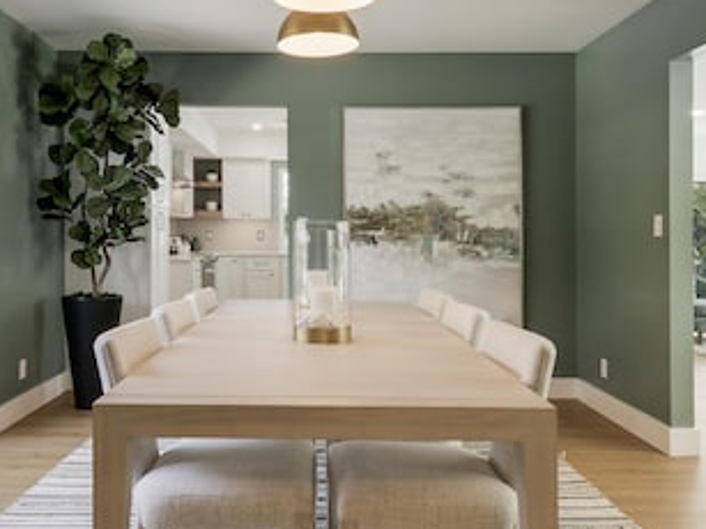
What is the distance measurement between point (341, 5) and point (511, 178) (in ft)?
9.99

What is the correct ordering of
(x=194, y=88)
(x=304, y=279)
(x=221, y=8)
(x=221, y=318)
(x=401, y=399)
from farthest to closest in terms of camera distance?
(x=194, y=88) → (x=221, y=8) → (x=221, y=318) → (x=304, y=279) → (x=401, y=399)

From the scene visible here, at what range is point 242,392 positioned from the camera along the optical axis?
1.64 meters

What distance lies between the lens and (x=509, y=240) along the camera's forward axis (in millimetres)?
5187

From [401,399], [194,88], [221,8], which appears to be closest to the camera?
[401,399]

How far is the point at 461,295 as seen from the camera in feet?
16.9

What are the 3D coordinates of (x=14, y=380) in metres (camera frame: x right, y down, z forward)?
(-1.99, 0.68, 4.37)

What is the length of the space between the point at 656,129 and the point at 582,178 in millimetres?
1026

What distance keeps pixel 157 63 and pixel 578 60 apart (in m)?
2.82

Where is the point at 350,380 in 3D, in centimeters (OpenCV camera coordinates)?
(-1, 27, 180)

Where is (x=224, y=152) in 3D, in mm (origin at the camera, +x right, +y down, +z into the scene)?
(-1540, -1329, 8899)

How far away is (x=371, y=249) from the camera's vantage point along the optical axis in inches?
204

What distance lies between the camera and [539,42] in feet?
16.1

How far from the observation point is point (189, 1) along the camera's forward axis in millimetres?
3916

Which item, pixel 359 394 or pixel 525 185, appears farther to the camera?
pixel 525 185

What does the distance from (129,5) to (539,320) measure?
3.27 meters

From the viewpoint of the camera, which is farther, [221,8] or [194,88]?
[194,88]

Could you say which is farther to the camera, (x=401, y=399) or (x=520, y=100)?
(x=520, y=100)

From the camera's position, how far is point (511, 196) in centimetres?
518

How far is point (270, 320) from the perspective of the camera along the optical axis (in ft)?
9.64

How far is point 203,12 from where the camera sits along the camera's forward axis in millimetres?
4115

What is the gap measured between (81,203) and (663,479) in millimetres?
3565

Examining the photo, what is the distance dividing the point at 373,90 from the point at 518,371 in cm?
347
